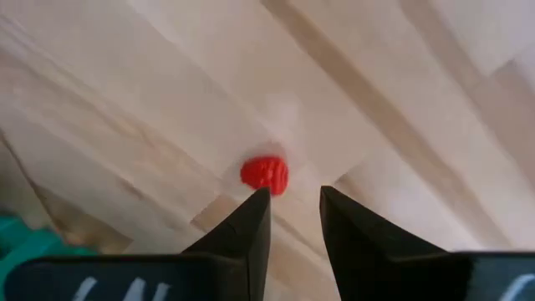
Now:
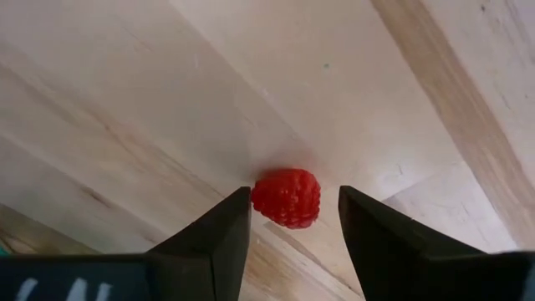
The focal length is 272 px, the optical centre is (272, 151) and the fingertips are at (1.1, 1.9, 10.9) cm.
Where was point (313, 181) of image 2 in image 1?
[284, 165]
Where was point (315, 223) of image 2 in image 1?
[286, 194]
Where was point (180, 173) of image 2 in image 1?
[191, 165]
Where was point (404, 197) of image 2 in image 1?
[353, 175]
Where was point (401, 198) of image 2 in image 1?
[352, 175]
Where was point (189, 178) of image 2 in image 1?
[196, 168]
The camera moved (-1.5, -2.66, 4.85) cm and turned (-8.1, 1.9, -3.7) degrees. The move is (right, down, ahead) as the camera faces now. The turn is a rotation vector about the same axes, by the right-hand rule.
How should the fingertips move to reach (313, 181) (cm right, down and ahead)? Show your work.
Same point in image 1: (284, 165)
Lens distortion: small
Corrected for the turn = (284, 165) rotated by (8.1, -1.9, 3.7) degrees = (275, 127)
Shift in y = 127 - 181 = -54 px
Pixels from centre = 127 - 151 = -24 px
Depth = (focal length * move down - pixels from centre * move ahead) / shift = (272 * (-2.66) - (-24) * 4.85) / (-54) = (-723.52 - (-116.4)) / (-54) = -607.12 / (-54) = 11.2 cm
Right of the camera = (x - centre x) * depth / focal length = (313 - 272) * 11.2 / 272 = 1.7 cm
Down from the camera = (y - centre y) * depth / focal length = (181 - 151) * 11.2 / 272 = 1.2 cm
Offset = (right, down, depth) - fingertips = (1.7, 1.2, 11.2) - (1.1, 1.9, 10.9) = (0.6, -0.7, 0.3) cm
Would the fingertips close on that exact spot? maybe
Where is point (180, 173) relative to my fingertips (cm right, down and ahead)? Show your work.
Same point in image 1: (191, 165)
Lens distortion: small
Corrected for the turn = (191, 165) rotated by (8.1, -1.9, 3.7) degrees = (181, 121)
Shift in y = 121 - 173 = -52 px
Pixels from centre = 121 - 151 = -30 px
Depth = (focal length * move down - pixels from centre * move ahead) / shift = (272 * (-2.66) - (-30) * 4.85) / (-52) = (-723.52 - (-145.5)) / (-52) = -578.02 / (-52) = 11.1 cm
Right of the camera = (x - centre x) * depth / focal length = (180 - 272) * 11.1 / 272 = -3.8 cm
Down from the camera = (y - centre y) * depth / focal length = (173 - 151) * 11.1 / 272 = 0.9 cm
Offset = (right, down, depth) - fingertips = (-3.8, 0.9, 11.1) - (1.1, 1.9, 10.9) = (-4.9, -1.0, 0.2) cm
Would the fingertips close on that exact spot? maybe
